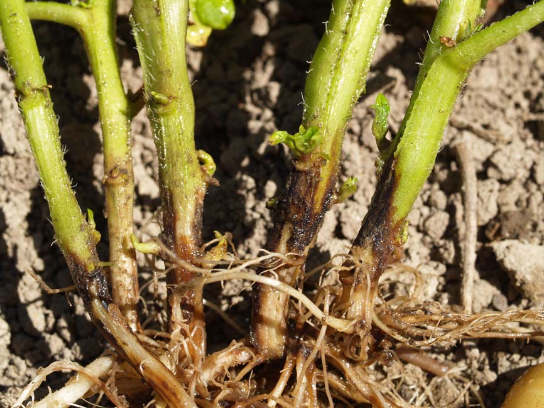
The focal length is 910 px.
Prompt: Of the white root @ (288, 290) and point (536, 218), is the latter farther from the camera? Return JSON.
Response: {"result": true}

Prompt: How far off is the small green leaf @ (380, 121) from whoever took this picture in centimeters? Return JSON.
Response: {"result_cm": 22.5}

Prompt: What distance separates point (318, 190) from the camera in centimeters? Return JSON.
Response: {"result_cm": 23.2}

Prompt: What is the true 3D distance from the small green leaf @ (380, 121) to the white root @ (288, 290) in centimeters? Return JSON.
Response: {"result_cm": 4.8}

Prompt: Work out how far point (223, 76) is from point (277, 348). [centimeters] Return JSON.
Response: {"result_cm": 9.9}

